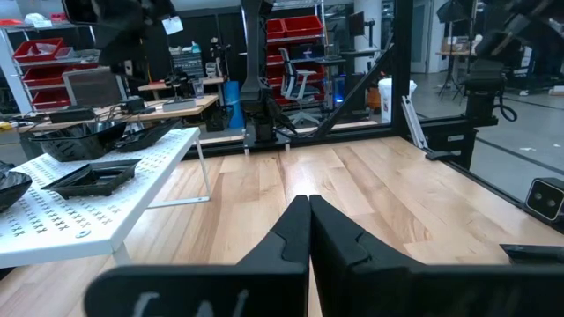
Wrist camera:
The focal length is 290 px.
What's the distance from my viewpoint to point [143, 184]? approximately 27.4 cm
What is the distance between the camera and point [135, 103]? approximately 198.8 cm
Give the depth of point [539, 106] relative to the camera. approximately 366.3 cm
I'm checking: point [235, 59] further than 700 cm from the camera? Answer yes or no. no
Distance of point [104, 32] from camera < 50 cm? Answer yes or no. yes
